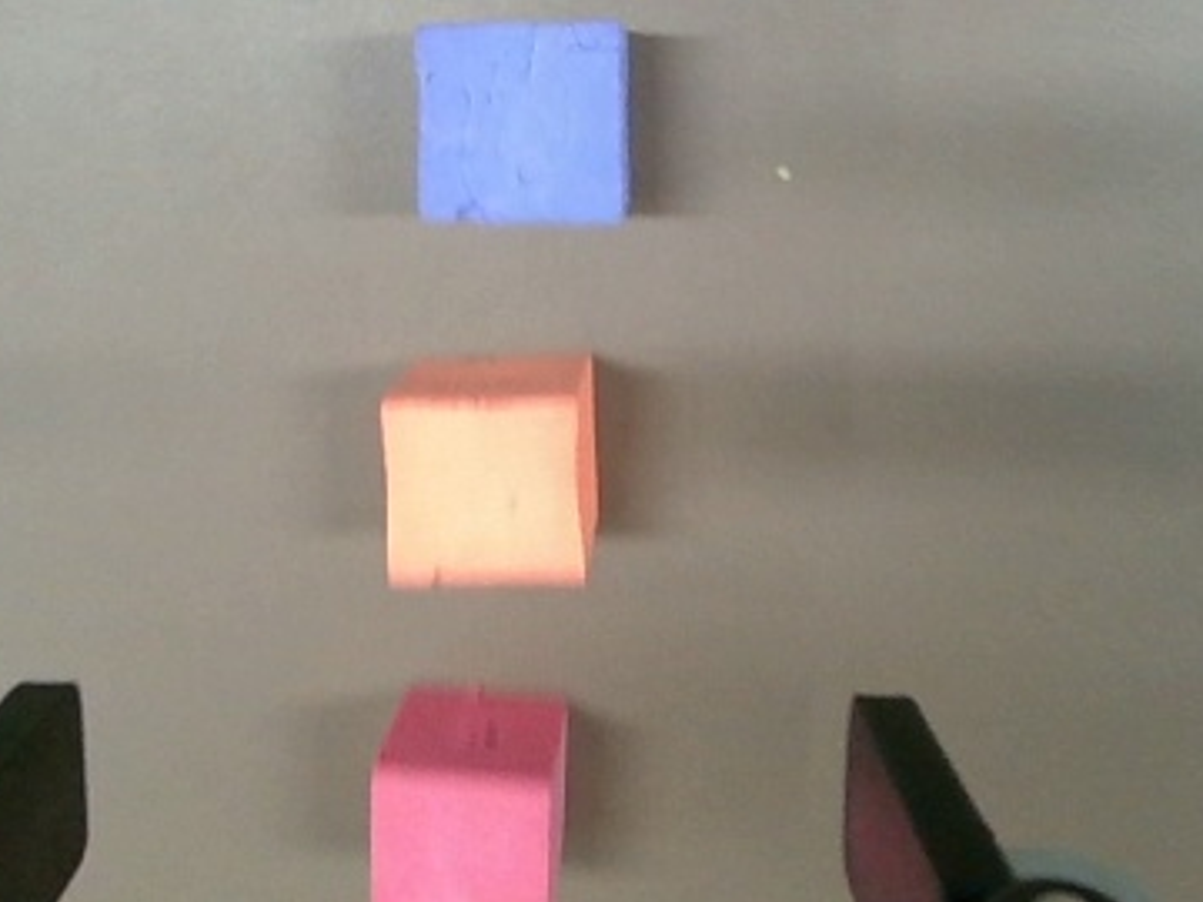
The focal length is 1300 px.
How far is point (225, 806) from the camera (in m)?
0.496
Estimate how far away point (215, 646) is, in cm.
48.5
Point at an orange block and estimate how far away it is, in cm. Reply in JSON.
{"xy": [489, 439], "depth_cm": 40.0}
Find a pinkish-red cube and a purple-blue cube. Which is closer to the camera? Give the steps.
Pinkish-red cube: at (476, 763), depth ≈ 43.3 cm
Purple-blue cube: at (519, 98), depth ≈ 38.2 cm
Depths: 38.2 < 43.3
Answer: purple-blue cube
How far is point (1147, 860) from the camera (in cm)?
46.3
